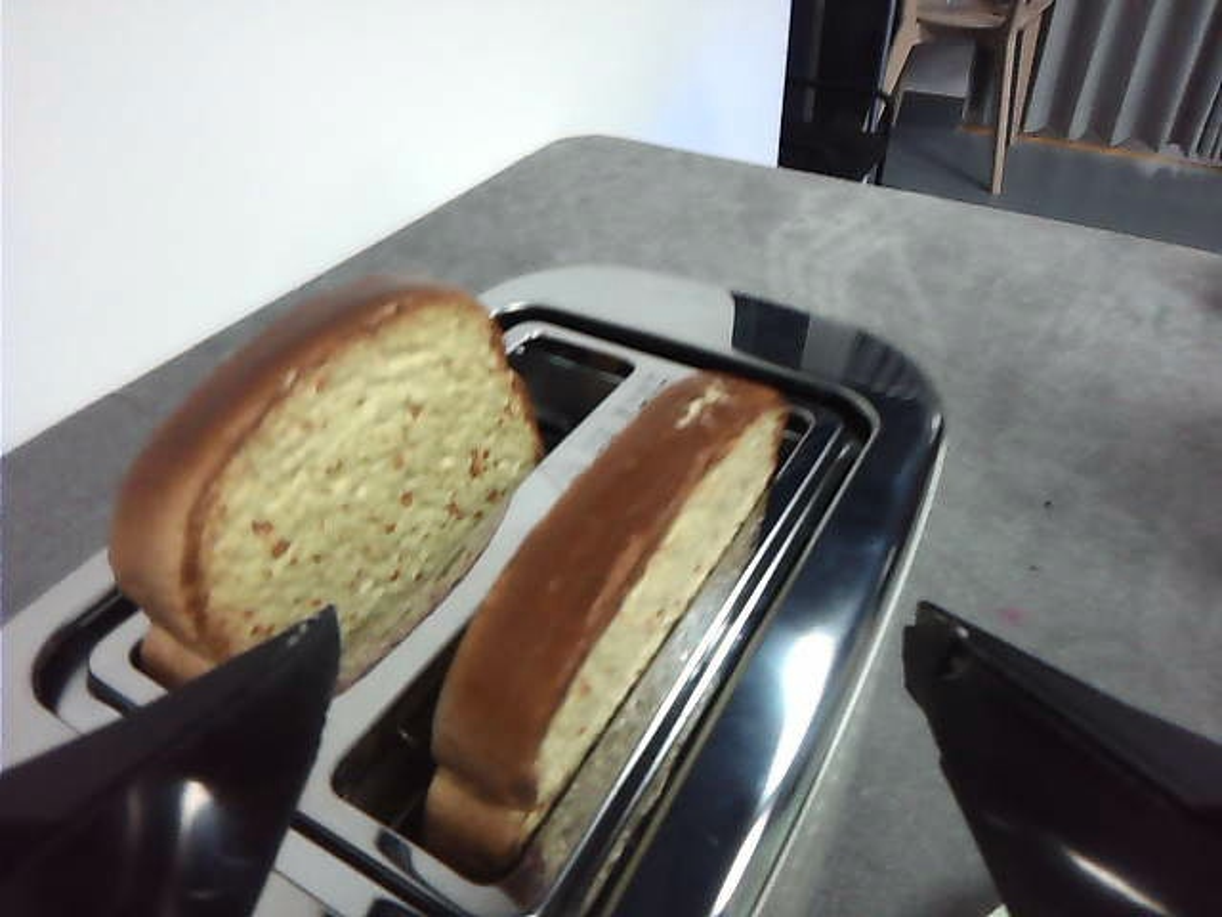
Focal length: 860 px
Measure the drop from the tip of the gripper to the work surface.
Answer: about 21.6cm
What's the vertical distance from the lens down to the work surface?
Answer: about 32.1cm
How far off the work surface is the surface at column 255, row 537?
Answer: about 20.2cm
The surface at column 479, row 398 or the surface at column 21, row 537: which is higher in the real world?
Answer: the surface at column 479, row 398
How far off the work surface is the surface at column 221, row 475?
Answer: about 21.6cm
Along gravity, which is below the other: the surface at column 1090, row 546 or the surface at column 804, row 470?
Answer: the surface at column 1090, row 546
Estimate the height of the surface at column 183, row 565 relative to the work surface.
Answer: about 20.5cm
